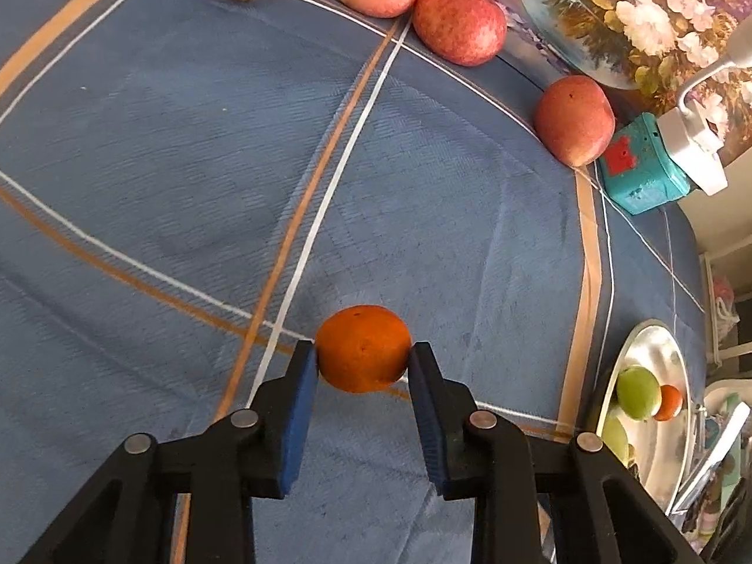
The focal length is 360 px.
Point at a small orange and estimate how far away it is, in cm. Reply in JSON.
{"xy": [362, 348], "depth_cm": 11.7}
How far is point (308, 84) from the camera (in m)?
0.196
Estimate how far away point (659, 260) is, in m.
0.328
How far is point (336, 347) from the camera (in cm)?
11.9
